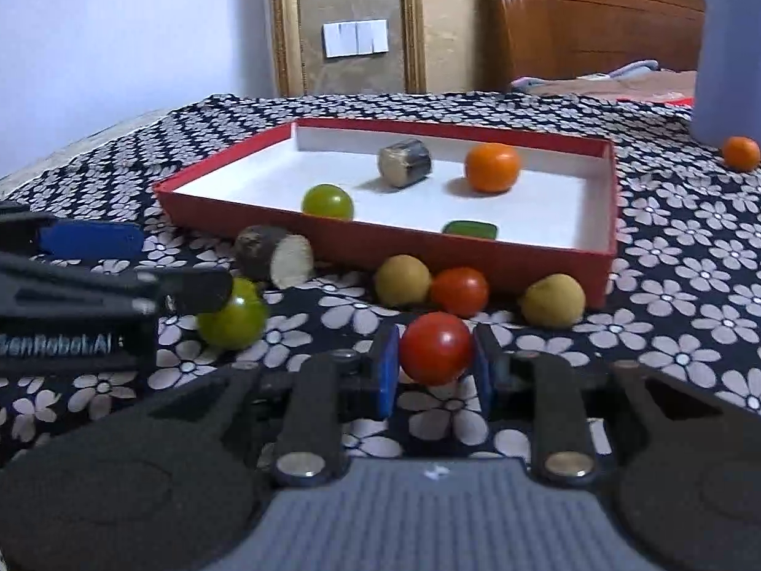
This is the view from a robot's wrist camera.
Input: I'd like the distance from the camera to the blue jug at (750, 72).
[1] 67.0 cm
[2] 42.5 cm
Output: 2
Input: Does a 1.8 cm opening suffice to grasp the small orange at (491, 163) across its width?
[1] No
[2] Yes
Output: 1
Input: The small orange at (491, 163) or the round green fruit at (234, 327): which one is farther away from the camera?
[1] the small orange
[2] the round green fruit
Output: 1
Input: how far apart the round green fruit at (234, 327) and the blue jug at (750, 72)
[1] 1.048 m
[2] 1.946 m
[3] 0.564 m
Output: 3
